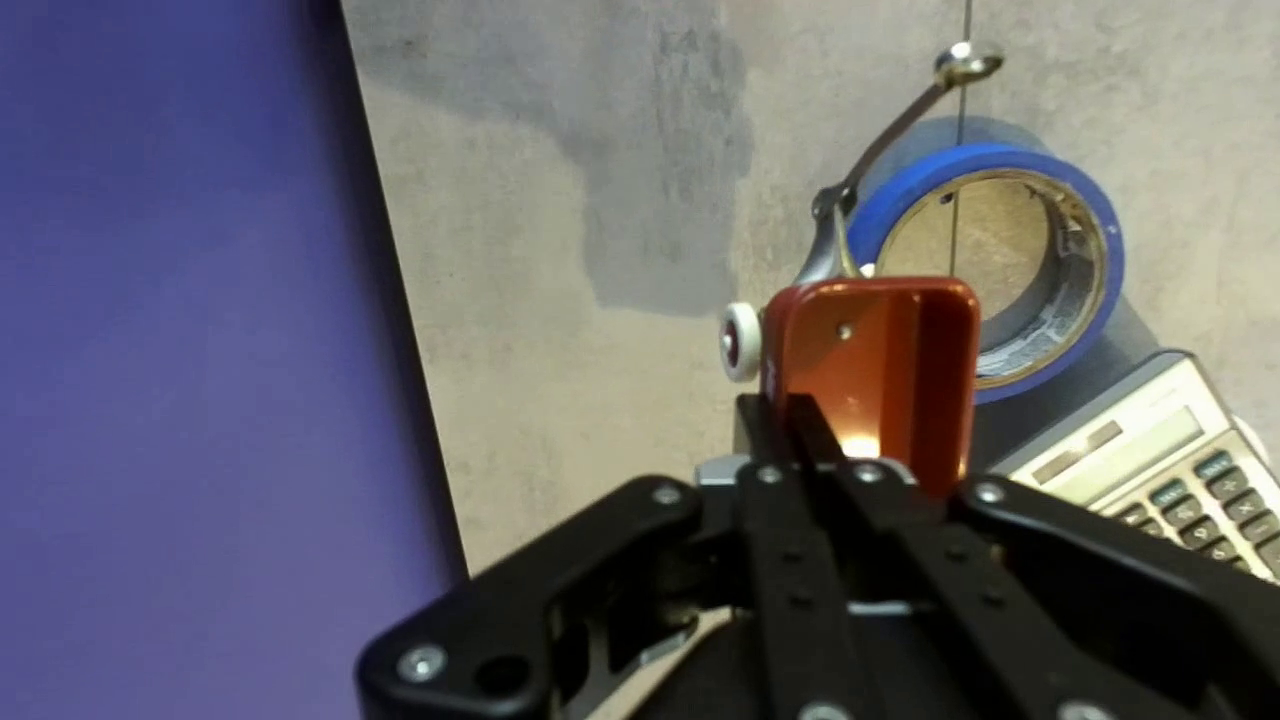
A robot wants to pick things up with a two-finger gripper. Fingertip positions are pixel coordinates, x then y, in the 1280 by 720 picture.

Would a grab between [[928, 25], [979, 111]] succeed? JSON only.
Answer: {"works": true}

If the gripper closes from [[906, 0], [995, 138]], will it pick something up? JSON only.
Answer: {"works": false, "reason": "blocked"}

